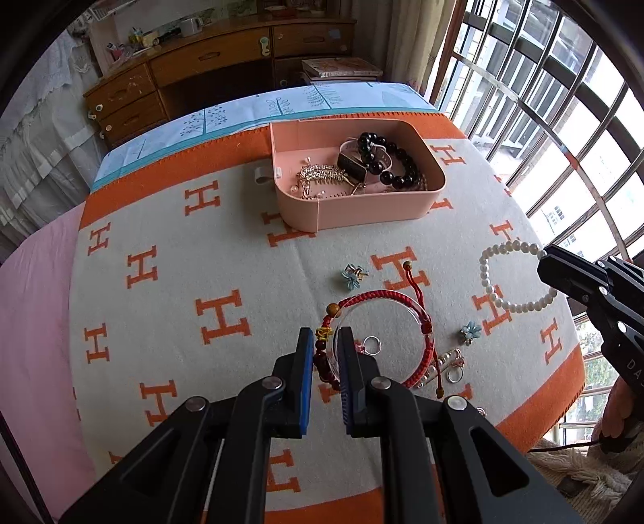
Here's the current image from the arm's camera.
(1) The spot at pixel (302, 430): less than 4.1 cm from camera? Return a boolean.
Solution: False
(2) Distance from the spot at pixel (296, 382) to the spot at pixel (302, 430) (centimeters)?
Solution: Approximately 1.8 cm
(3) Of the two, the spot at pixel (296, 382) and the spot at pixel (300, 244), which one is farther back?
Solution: The spot at pixel (300, 244)
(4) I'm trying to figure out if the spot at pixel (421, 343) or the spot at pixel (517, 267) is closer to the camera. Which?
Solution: The spot at pixel (421, 343)
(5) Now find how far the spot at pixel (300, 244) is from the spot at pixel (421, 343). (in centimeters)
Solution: Approximately 14.7 cm
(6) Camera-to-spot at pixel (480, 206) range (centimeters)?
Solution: Approximately 27.0 cm
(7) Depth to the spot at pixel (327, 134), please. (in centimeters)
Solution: Approximately 27.3 cm
